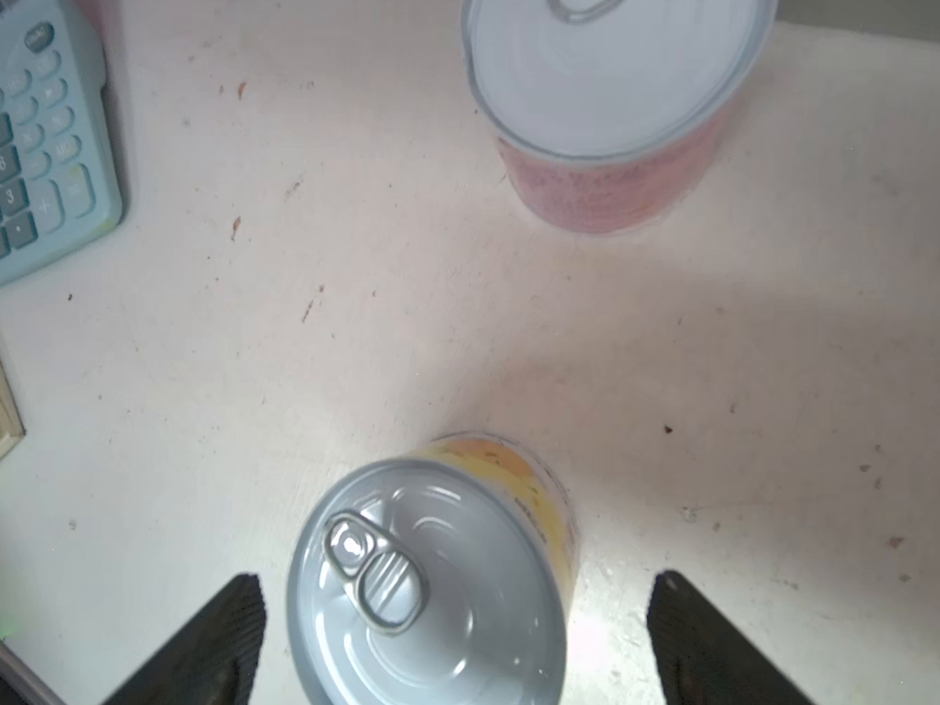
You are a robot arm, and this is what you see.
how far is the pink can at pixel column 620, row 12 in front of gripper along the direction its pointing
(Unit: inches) 3 in
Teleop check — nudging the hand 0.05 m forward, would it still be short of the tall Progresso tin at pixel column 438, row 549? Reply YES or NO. NO
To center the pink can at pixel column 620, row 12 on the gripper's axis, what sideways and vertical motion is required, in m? Right: 0.04 m, up: 0.10 m
